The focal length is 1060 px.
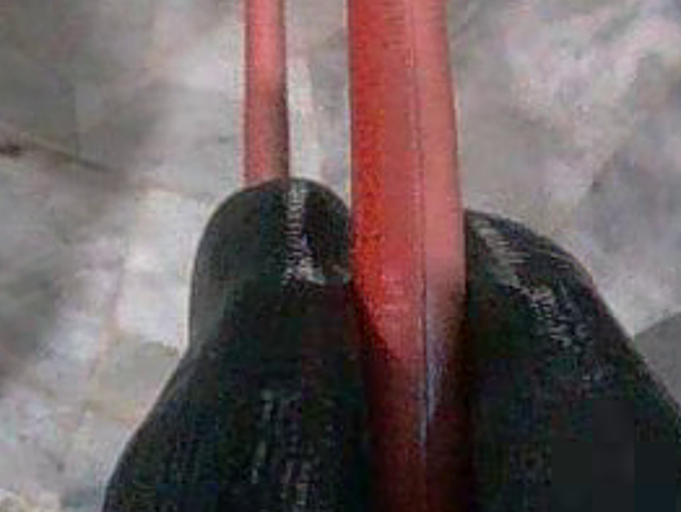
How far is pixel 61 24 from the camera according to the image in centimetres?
105.0

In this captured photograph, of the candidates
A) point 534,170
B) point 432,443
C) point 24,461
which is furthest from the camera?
point 534,170

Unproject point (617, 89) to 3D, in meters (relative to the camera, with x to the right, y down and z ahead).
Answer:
(0.289, -0.175, 1.105)

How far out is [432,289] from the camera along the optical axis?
7.5 centimetres

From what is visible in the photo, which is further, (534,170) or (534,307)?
(534,170)

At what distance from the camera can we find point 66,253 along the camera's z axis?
0.932 m

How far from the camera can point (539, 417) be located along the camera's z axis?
64mm

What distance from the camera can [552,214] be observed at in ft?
3.372

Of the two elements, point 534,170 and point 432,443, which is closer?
point 432,443

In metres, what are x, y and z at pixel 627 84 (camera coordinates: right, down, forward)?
(0.301, -0.181, 1.110)

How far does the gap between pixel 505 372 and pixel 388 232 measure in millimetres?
15

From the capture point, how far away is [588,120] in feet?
3.554

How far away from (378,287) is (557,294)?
0.012 meters

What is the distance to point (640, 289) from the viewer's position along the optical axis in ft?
3.286

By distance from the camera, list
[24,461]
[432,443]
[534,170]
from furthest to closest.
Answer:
1. [534,170]
2. [24,461]
3. [432,443]

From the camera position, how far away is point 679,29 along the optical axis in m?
1.154

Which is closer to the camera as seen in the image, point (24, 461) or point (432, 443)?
point (432, 443)

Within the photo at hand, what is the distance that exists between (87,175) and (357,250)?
36.50 inches

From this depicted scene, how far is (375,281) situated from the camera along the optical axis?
7.6cm

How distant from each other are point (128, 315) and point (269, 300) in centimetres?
86.2

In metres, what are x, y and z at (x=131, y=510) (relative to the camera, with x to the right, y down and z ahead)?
(-0.012, 0.015, 0.062)

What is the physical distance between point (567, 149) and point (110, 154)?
0.451 metres
